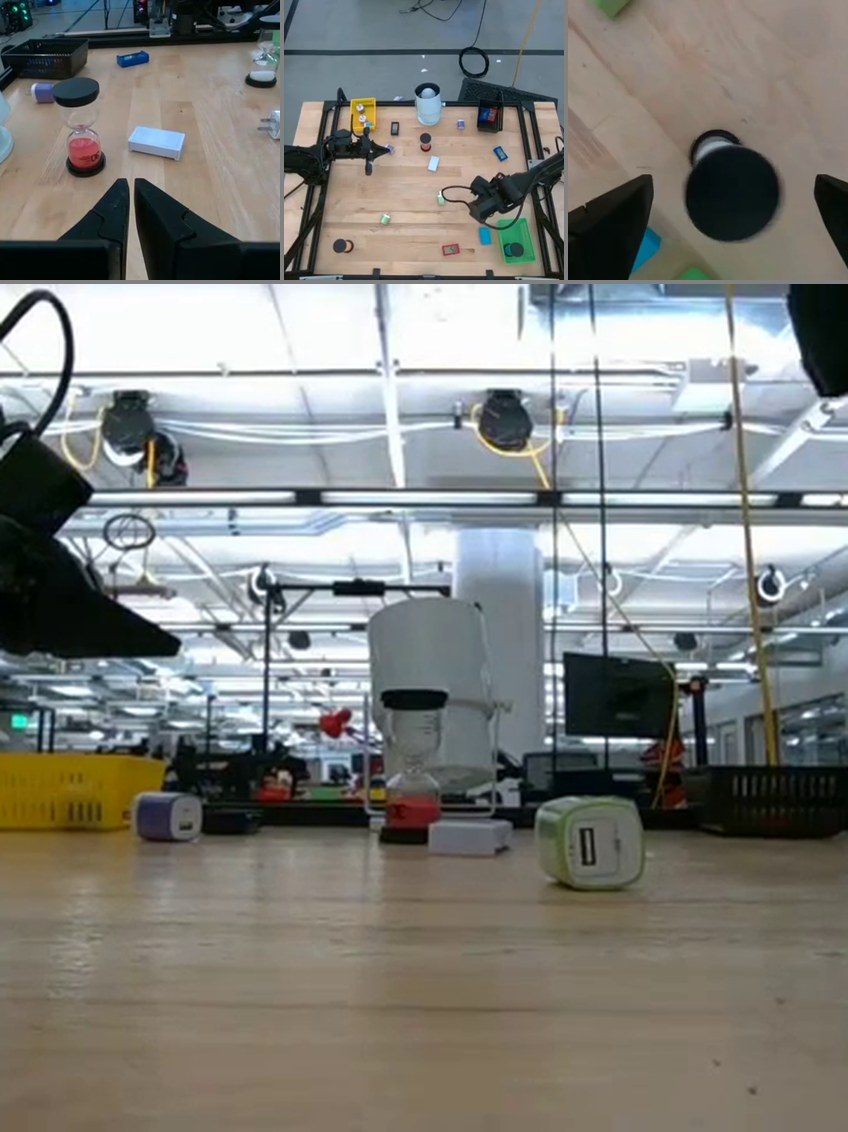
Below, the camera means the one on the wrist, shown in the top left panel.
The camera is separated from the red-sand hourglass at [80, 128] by 0.255m.
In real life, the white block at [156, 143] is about 0.063m long.
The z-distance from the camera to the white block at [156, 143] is 0.289m.
